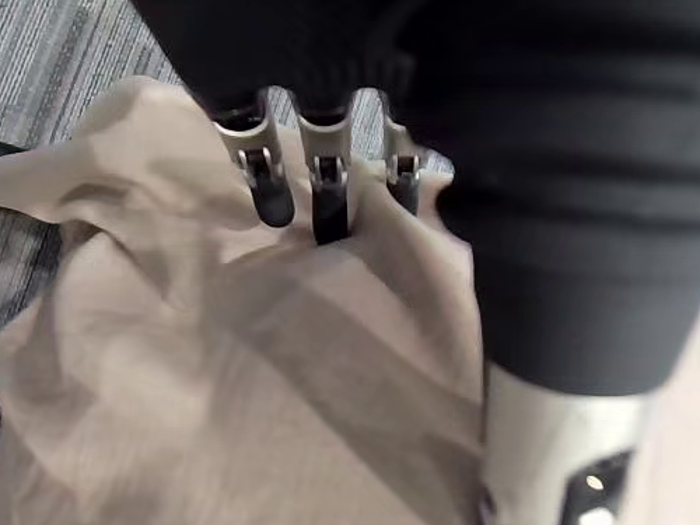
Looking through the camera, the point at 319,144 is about 130 millimeters away.
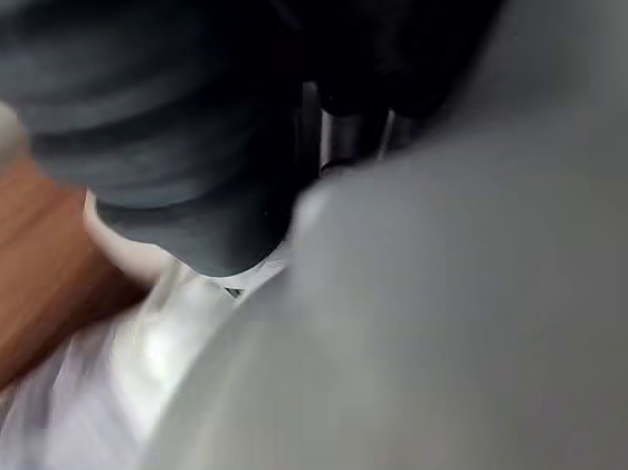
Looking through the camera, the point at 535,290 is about 67 millimeters away.
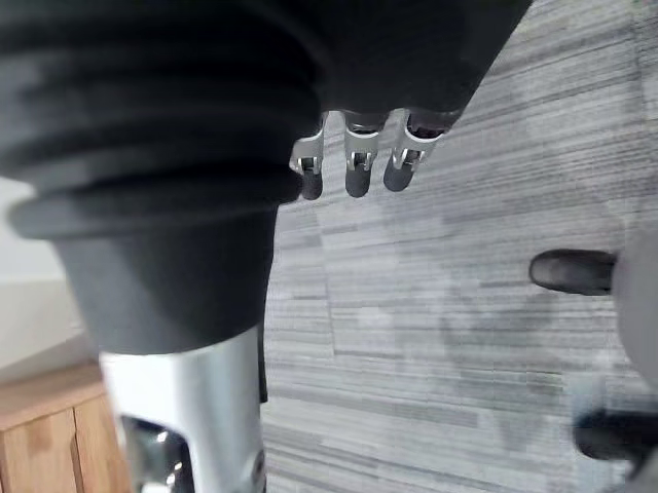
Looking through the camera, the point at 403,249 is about 612 millimeters away.
